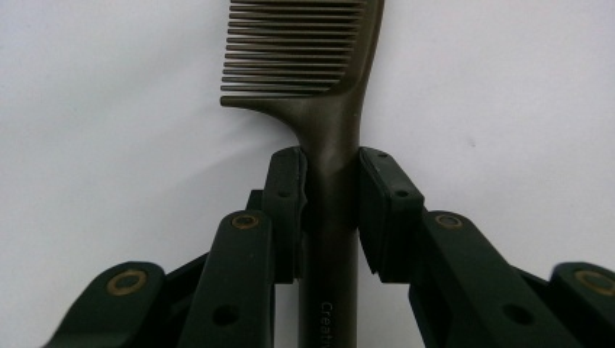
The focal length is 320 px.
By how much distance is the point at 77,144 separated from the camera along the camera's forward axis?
0.116m

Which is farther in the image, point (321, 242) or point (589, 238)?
point (589, 238)

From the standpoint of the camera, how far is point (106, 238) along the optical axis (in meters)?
0.116

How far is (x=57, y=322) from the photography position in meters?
0.117

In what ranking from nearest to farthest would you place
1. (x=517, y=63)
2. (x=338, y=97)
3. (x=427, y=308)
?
(x=427, y=308), (x=338, y=97), (x=517, y=63)

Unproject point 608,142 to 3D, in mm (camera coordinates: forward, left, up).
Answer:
(116, -111, 12)

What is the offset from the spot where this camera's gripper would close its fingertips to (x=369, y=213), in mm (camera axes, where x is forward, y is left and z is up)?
(-29, -6, -8)

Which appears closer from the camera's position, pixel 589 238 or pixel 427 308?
pixel 427 308

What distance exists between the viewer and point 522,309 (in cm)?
4.8

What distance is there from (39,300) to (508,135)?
185mm

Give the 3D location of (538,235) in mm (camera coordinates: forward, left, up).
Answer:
(116, -86, -23)

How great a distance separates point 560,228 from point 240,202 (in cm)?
11.9

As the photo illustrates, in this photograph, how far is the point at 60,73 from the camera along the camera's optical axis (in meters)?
0.116

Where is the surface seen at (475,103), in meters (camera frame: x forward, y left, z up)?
(0.116, -0.062, 0.026)

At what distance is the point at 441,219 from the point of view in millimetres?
72

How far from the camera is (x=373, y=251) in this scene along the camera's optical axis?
0.264 feet

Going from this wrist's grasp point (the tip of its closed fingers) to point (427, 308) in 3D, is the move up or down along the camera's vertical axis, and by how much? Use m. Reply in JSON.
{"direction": "down", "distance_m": 0.027}

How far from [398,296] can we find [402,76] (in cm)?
8.2

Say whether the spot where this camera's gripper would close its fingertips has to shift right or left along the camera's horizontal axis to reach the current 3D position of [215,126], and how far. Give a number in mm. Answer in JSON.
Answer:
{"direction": "left", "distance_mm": 44}

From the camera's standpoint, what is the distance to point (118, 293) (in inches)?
2.16

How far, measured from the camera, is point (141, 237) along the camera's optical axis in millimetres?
116

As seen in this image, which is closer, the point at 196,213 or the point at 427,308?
the point at 427,308

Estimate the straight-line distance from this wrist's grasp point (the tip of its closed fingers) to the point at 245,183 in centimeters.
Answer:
3.3

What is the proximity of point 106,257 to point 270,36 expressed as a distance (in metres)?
0.099

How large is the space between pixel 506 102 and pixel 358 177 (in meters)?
0.069

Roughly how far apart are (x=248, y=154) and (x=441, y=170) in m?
0.071

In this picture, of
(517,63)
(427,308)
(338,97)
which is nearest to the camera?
(427,308)
